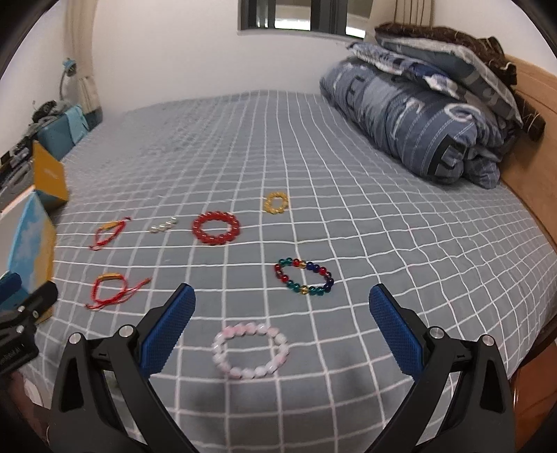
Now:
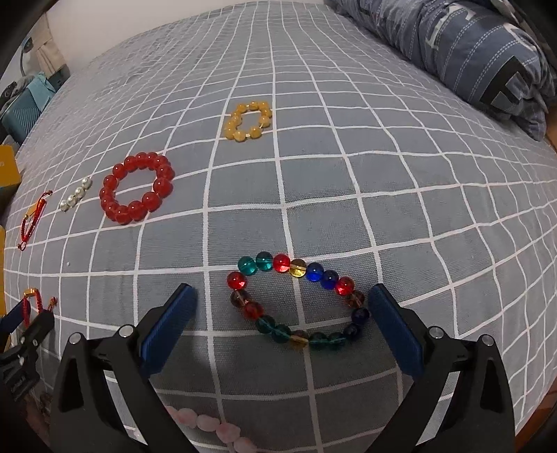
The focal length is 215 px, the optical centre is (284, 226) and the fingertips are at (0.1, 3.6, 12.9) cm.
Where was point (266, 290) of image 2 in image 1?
[290, 272]
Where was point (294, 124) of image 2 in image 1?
[300, 206]
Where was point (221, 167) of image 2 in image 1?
[266, 225]
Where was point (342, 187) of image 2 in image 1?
[322, 235]
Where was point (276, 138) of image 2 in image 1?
[291, 213]
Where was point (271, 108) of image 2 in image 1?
[287, 196]
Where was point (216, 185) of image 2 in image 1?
[264, 232]
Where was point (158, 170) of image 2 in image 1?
[231, 222]
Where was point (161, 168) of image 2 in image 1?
[234, 221]
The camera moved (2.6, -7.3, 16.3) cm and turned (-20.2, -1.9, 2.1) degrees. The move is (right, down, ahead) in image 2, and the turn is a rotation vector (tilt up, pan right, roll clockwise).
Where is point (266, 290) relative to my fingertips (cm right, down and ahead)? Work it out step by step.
Same point in image 1: (290, 272)
Lens distortion: small
Corrected for the turn = (290, 272) rotated by (20.2, 1.9, -2.1) degrees = (297, 195)
Shift in y = 195 - 290 = -95 px
Pixels from centre = 195 - 226 = -31 px
Depth = (focal length * move down - pixels from centre * move ahead) / shift = (215 * (-7.3) - (-31) * 16.3) / (-95) = (-1569.5 - (-505.3)) / (-95) = -1064.2 / (-95) = 11.2 cm
Right of the camera: about -1.0 cm
Down from the camera: about 3.5 cm
From the fingertips = (right, down, depth) - fingertips = (-1.0, 3.5, 11.2) - (0.1, 3.6, 12.9) = (-1.1, -0.1, -1.7) cm
Between the fingers? yes
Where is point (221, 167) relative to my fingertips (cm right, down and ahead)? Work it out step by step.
Same point in image 1: (266, 225)
Lens distortion: small
Corrected for the turn = (266, 225) rotated by (20.2, 1.9, -2.1) degrees = (271, 146)
Shift in x = 271 - 221 = 50 px
Pixels from centre = 271 - 284 = -13 px
Depth = (focal length * move right - pixels from centre * move ahead) / shift = (215 * 2.6 - (-13) * 16.3) / 50 = (559 - (-211.9)) / 50 = 770.9 / 50 = 15.4 cm
Right of the camera: about -4.8 cm
Down from the camera: about -4.5 cm
From the fingertips = (right, down, depth) - fingertips = (-4.8, -4.5, 15.4) - (0.1, 3.6, 12.9) = (-4.9, -8.1, 2.5) cm
Between the fingers? no
